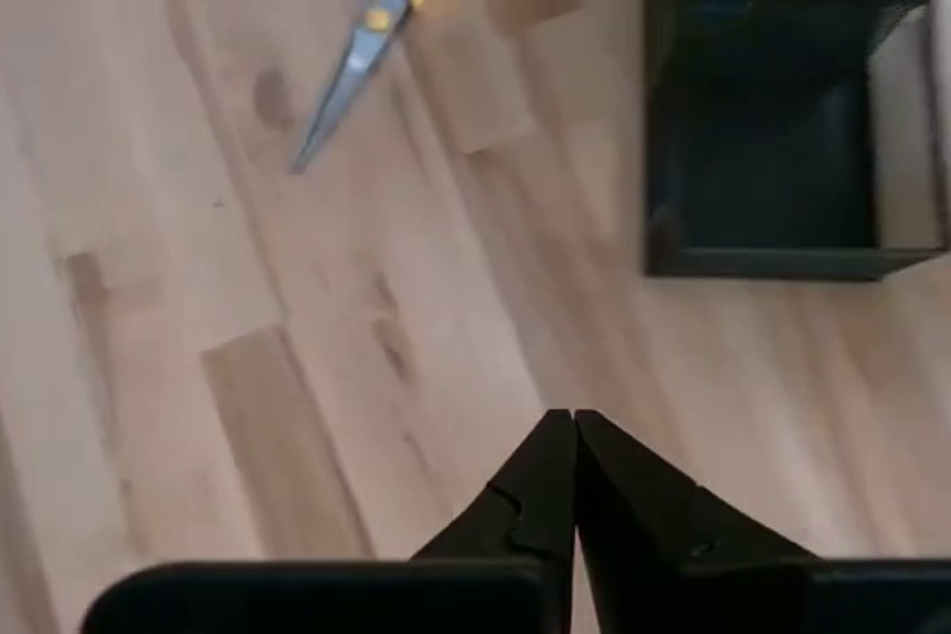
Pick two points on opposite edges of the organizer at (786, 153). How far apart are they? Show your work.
Physical size ≈ 13.3 cm
Edge pixels: (645, 139), (937, 139)
Size in pixels = 937 - 645 = 292 px
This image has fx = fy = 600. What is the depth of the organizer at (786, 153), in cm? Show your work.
Distance = focal length × physical size / size in pixels = 600 × 13.3 / 292 = 27.3 cm
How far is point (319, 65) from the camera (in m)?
0.27
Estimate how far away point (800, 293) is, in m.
0.26
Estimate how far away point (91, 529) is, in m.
0.24
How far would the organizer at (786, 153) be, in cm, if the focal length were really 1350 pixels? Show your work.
Distance = focal length × physical size / size in pixels = 1350 × 13.3 / 292 = 61.5 cm
